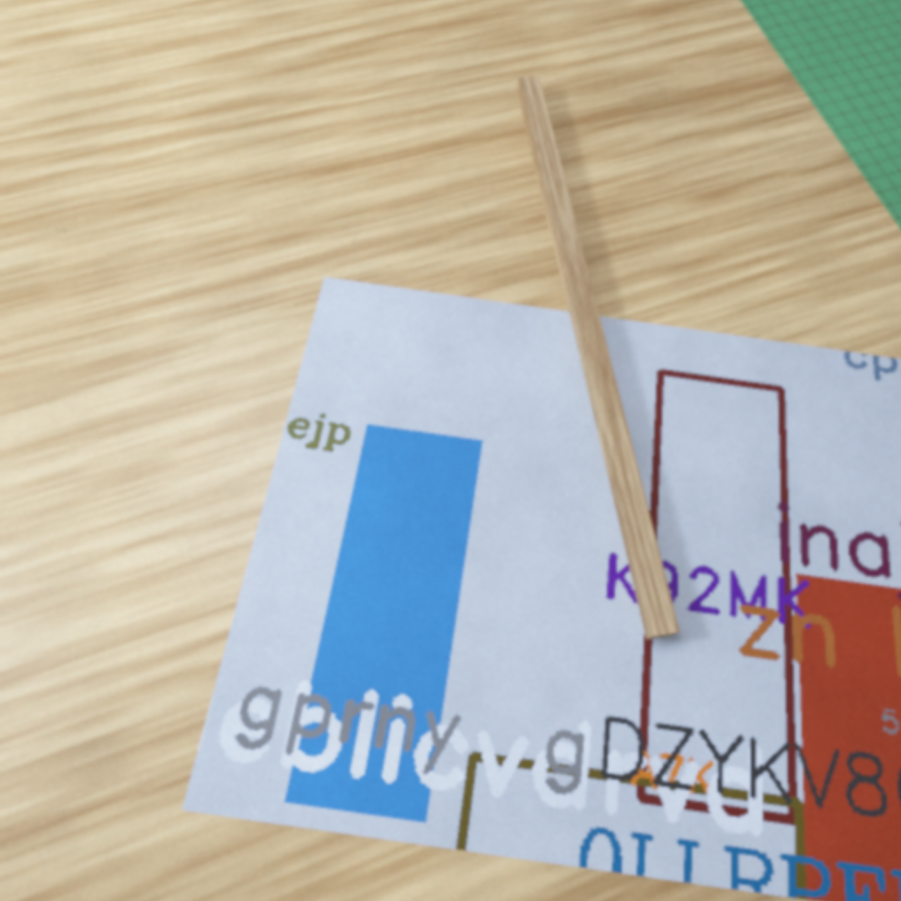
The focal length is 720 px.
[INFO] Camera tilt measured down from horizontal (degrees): 68°
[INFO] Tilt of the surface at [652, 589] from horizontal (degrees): 1°
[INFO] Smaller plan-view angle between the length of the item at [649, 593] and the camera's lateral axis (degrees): 82°
